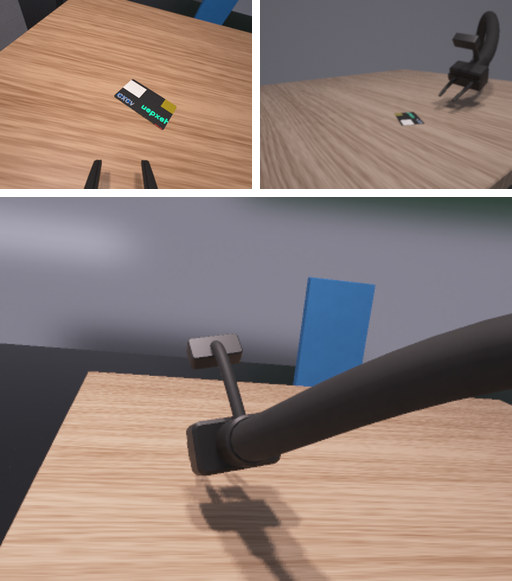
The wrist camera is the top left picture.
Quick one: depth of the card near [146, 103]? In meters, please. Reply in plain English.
The estimated depth of the card near [146, 103] from the camera is 0.220 meters.
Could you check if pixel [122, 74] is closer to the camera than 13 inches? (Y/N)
Y
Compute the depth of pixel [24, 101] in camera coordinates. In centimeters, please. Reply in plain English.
The camera sees pixel [24, 101] at a depth of 18.5 centimeters.
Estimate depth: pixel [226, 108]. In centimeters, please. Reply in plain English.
In this image, the depth of pixel [226, 108] is roughly 24.8 centimeters.
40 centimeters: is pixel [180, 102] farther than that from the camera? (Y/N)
N
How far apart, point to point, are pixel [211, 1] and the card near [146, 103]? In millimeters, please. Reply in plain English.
As the crow flies, pixel [211, 1] to the card near [146, 103] is 2181 millimeters.
